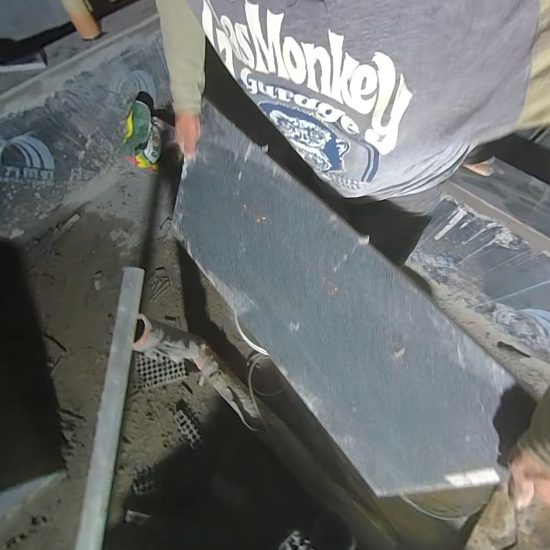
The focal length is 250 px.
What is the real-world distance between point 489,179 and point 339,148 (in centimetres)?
75.1

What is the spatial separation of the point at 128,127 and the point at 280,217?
1375mm

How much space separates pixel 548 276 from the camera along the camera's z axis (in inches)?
30.41

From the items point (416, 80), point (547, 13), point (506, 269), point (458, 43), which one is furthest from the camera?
point (506, 269)

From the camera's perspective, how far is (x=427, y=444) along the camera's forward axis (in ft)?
1.439

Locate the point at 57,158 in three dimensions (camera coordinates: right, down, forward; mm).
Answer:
(-1135, -609, 1293)

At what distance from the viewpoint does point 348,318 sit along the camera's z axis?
47.1 centimetres

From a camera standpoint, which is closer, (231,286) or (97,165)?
(231,286)

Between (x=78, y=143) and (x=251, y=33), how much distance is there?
1.624 metres

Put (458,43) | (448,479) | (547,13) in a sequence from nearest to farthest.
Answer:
1. (547,13)
2. (458,43)
3. (448,479)

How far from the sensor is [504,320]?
41.06 inches

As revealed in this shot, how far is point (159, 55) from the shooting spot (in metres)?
1.323

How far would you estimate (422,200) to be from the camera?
0.483m

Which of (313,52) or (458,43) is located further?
(313,52)

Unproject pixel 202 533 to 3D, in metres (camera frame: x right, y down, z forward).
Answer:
(-0.253, 0.904, 0.866)

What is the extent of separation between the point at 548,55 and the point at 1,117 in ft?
5.436

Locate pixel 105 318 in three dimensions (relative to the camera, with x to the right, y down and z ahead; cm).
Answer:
(-89.0, 23.1, 130.1)

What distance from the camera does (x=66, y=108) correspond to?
3.862ft

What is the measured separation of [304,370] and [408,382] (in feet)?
0.770

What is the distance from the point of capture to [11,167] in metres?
1.181

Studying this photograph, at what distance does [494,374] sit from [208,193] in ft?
2.148

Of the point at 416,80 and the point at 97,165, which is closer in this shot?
the point at 416,80

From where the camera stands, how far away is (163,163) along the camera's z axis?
1533 millimetres
